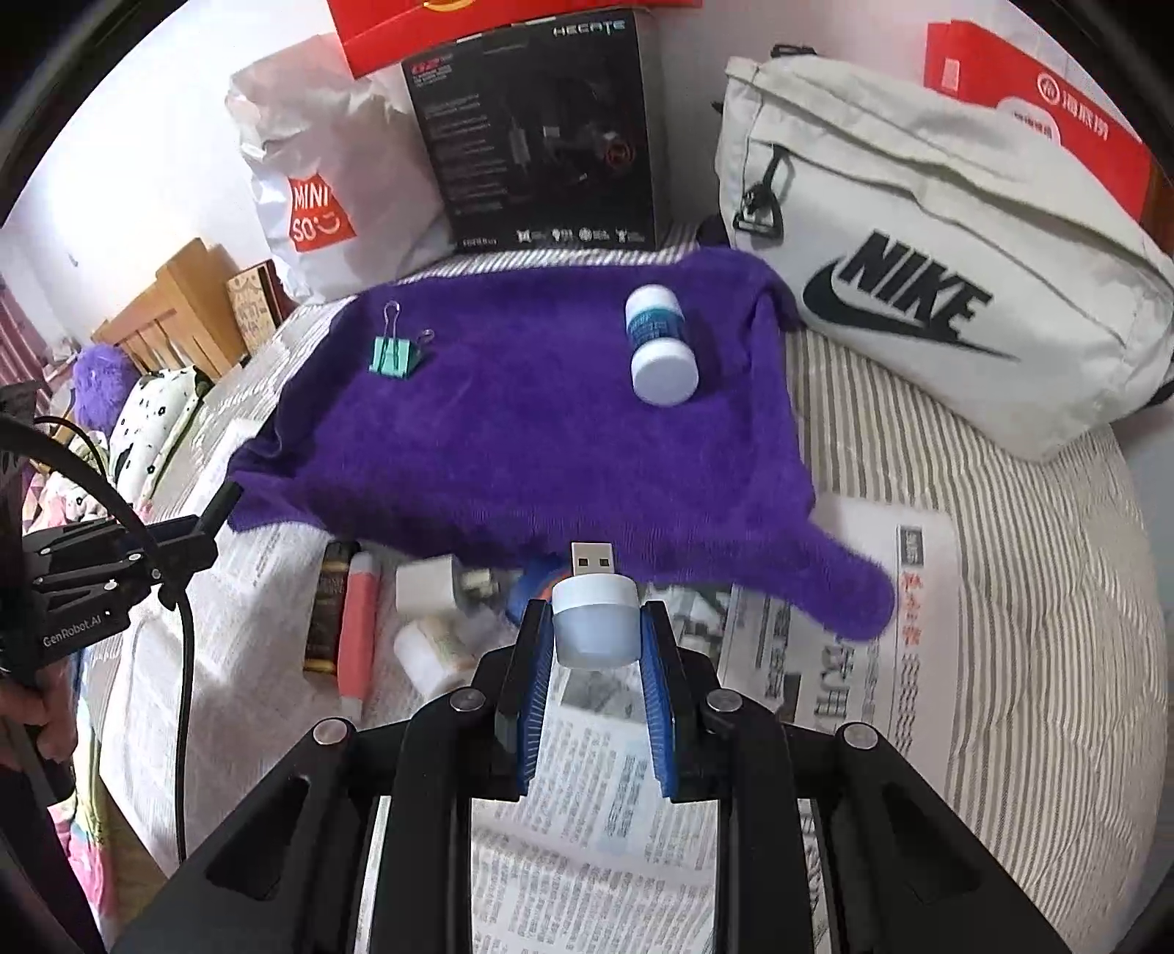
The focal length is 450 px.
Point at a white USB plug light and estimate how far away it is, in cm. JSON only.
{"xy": [596, 604], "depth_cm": 11.1}
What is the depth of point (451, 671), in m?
0.159
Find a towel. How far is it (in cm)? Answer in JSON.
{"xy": [519, 445], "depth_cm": 24.7}
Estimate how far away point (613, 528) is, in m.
0.175
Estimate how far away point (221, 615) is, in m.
0.211
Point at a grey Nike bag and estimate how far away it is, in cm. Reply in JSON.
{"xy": [931, 233], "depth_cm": 16.8}
